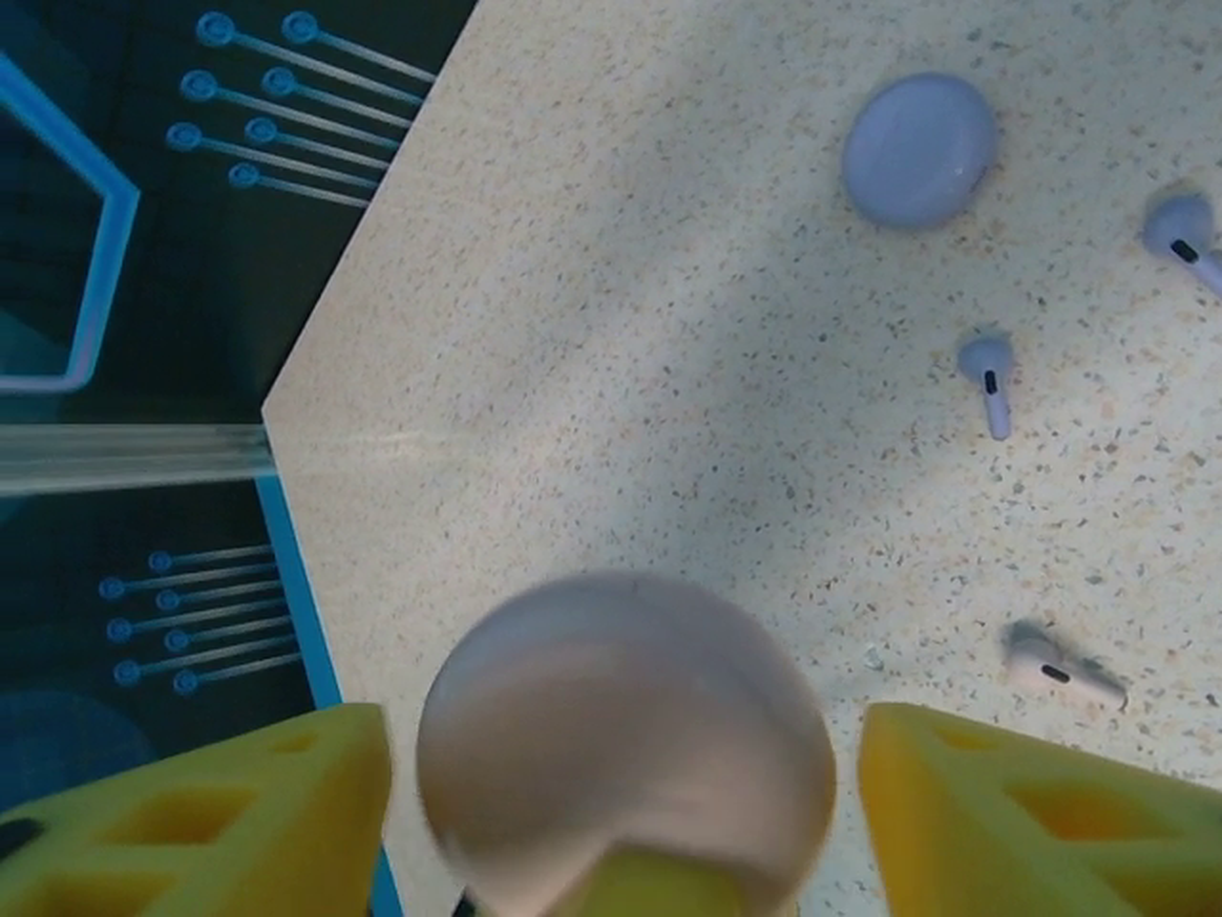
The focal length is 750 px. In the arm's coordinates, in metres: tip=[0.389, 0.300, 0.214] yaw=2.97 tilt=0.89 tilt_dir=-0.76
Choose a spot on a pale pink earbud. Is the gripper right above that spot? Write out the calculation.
Pale pink earbud: at (1060, 665)
Where the gripper would land: (624, 744)
Error right in the picture ≈ -0.003 m
Error up in the picture ≈ -0.030 m, ignoring height (the point only appears above the landing spot because of the viewpoint)
Picture right, in the arm's axes = (cos(yaw), sin(yaw)) = (cos(2.97), sin(2.97)) = (-0.985, 0.171)
Picture up, in the arm's axes = (-sin(yaw), cos(yaw)) = (-0.171, -0.985)
Move = error right × picture right + error up × picture up = -0.003 × (-0.985, 0.171) + (-0.030) × (-0.171, -0.985) = (0.008, 0.029) m
New position = tip + move = (0.389, 0.300) + (0.008, 0.029) = (0.397, 0.329) m
Distance to move = √(0.008² + 0.029²) = 0.030 m
Lined up (within 0.02 m)? 0.030 ≥ 0.02, so no
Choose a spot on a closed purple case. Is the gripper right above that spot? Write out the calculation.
Closed purple case: at (917, 146)
Where the gripper would land: (624, 744)
Error right in the picture ≈ -0.040 m, ignoring height (the point only appears right of the landing spot because of the viewpoint)
Error up in the picture ≈ 0.136 m
Picture right, in the arm's axes = (cos(yaw), sin(yaw)) = (cos(2.97), sin(2.97)) = (-0.985, 0.171)
Picture up, in the arm's axes = (-sin(yaw), cos(yaw)) = (-0.171, -0.985)
Move = error right × picture right + error up × picture up = -0.040 × (-0.985, 0.171) + 0.136 × (-0.171, -0.985) = (0.016, -0.141) m
New position = tip + move = (0.389, 0.300) + (0.016, -0.141) = (0.405, 0.159) m
Distance to move = √(0.016² + (-0.141)²) = 0.142 m
Lined up (within 0.02 m)? 0.142 ≥ 0.02, so no
